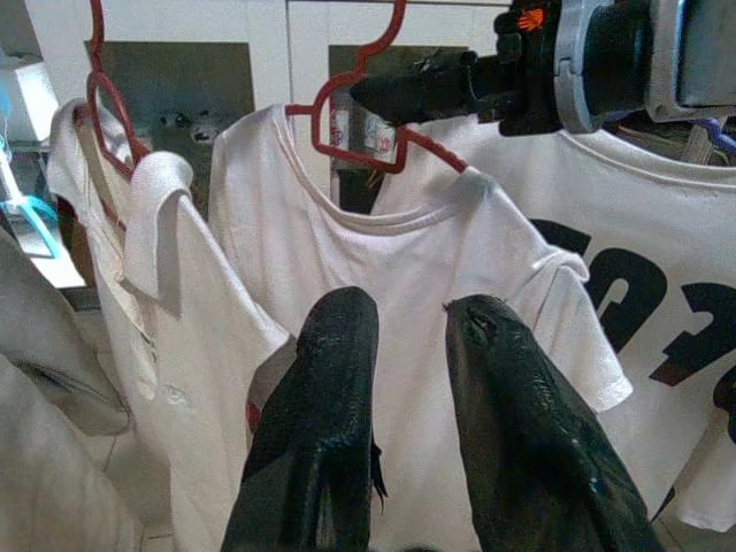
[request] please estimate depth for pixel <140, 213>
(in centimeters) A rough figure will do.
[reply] 26 cm
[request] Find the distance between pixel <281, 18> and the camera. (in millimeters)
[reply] 716 mm
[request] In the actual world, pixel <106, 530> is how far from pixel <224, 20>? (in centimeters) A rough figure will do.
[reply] 68 cm
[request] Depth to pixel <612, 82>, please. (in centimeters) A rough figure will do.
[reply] 20 cm
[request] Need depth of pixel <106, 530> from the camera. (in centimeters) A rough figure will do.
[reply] 40 cm
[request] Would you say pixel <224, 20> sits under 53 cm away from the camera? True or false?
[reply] false
